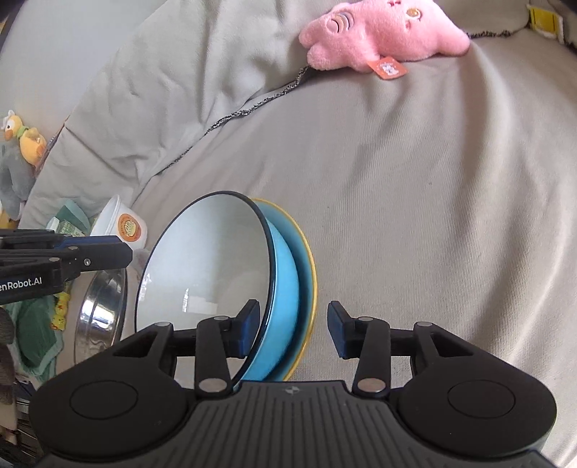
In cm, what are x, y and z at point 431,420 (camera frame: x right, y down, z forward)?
(2.8, 3.7, 4.1)

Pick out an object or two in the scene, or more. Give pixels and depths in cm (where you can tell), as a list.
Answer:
- shiny steel bowl (101, 317): 29.9 cm
- blue bowl (285, 288)
- blue plate (308, 274)

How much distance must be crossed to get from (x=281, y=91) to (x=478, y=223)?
37.6cm

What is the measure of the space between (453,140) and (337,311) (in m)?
0.19

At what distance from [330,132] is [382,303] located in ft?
0.65

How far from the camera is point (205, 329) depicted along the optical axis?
8.6 cm

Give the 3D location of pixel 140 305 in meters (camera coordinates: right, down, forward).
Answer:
(-0.109, 0.045, 0.167)

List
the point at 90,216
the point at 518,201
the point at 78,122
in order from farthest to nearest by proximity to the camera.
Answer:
the point at 90,216 → the point at 78,122 → the point at 518,201

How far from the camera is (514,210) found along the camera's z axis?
14.5cm

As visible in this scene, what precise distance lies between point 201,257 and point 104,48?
2.405ft

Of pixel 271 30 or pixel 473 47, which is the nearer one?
pixel 473 47

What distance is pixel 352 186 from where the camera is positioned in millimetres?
229

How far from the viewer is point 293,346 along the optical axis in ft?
0.41

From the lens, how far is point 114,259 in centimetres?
15.3

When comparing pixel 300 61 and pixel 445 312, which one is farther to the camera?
pixel 300 61

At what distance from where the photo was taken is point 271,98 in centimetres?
40.5

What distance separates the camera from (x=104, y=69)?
357 millimetres

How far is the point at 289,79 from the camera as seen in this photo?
1.330ft
